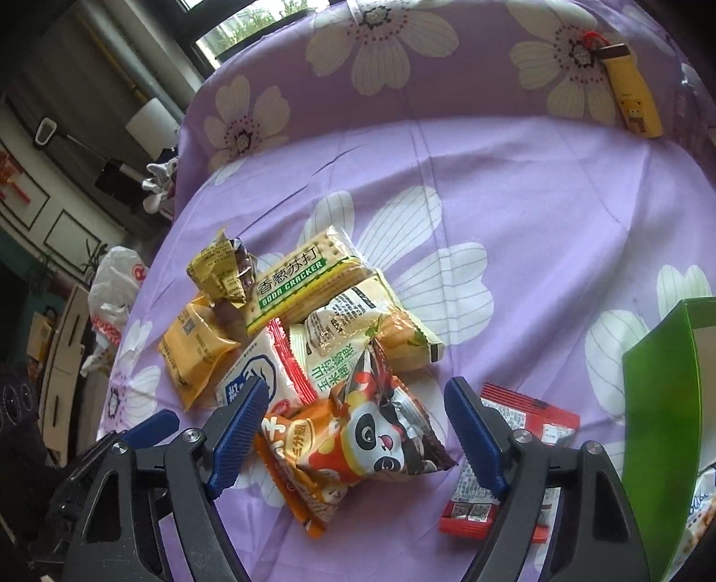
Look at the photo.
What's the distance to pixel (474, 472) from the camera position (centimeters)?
7.5 centimeters

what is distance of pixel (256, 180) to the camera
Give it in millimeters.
342 millimeters

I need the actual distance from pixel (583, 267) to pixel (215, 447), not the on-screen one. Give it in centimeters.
21.9 centimeters

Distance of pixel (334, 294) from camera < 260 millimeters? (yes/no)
Yes

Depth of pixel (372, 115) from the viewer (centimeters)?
32.1 centimeters

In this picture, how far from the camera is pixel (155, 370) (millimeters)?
248 millimeters

